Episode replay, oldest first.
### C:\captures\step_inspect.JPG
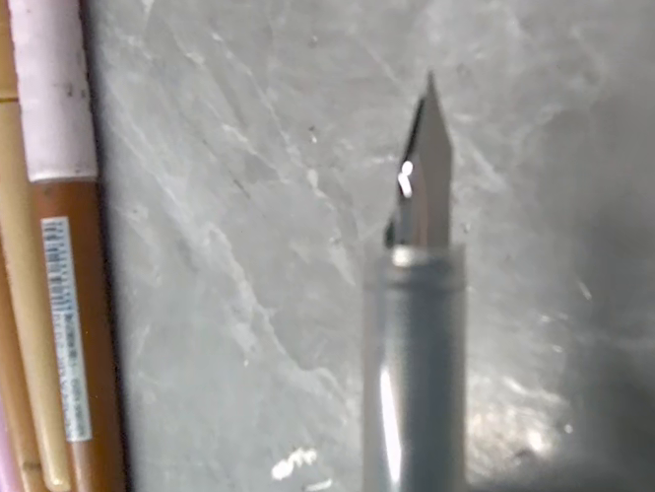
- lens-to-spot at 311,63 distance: 11.0 centimetres
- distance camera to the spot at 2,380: 15.9 centimetres
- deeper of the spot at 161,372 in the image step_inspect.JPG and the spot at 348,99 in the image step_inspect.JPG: The spot at 161,372 in the image step_inspect.JPG
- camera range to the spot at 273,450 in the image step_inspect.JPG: 12.2 centimetres
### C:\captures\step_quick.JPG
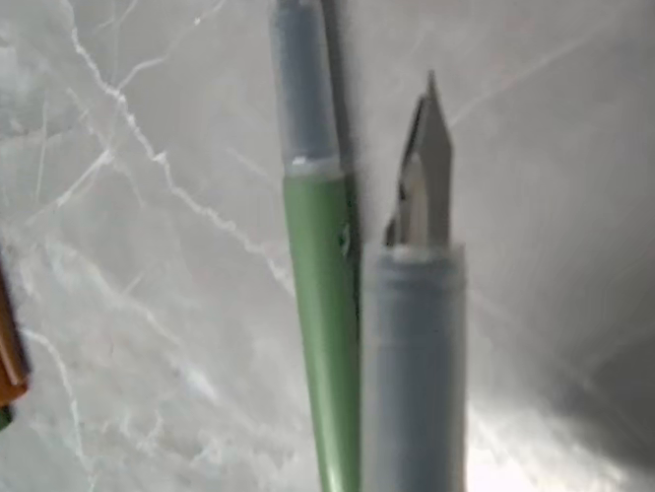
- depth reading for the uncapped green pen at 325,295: 12.9 centimetres
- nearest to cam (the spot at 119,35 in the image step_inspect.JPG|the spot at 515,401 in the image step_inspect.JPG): The spot at 515,401 in the image step_inspect.JPG
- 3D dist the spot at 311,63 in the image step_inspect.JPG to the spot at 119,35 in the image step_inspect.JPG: 5.2 centimetres
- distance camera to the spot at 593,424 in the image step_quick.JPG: 10.9 centimetres
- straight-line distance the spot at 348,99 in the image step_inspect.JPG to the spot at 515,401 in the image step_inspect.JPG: 5.0 centimetres
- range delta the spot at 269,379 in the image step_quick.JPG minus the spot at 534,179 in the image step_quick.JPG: 4.8 centimetres
